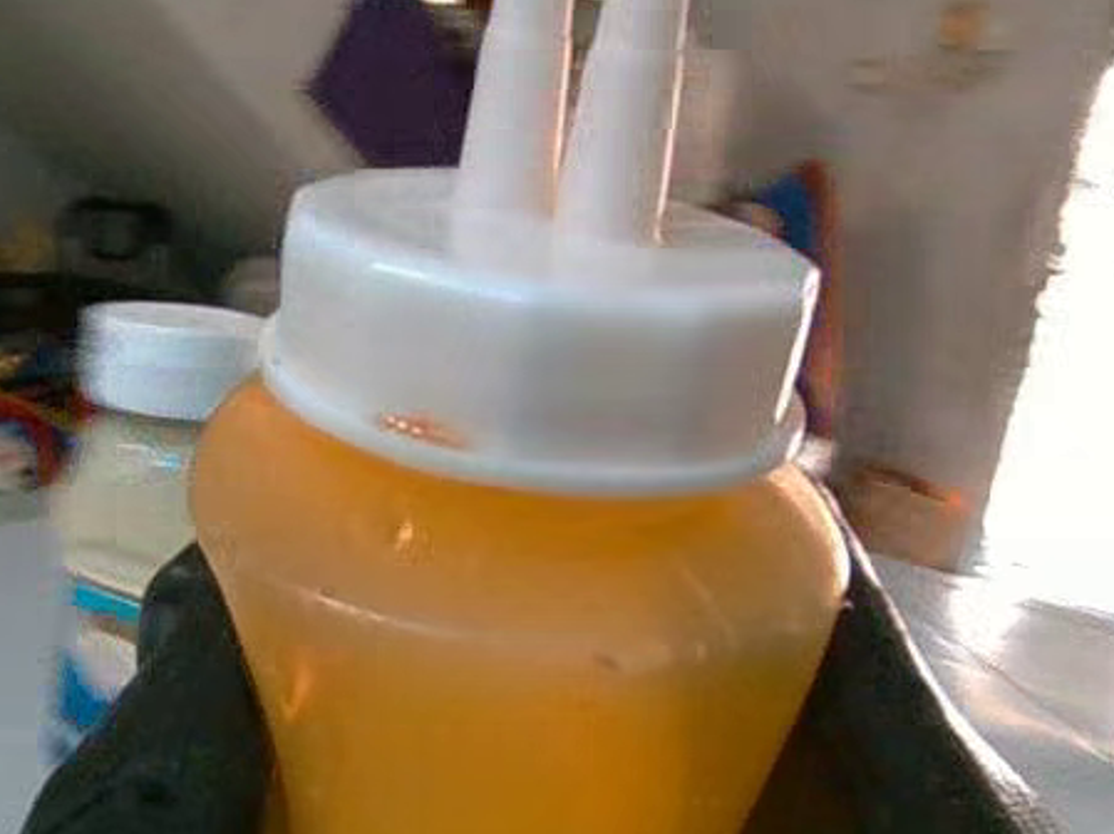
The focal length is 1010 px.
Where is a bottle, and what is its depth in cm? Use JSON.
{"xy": [529, 569], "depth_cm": 5.9}
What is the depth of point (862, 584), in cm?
6.9
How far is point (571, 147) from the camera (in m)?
0.061
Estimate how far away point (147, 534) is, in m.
0.206
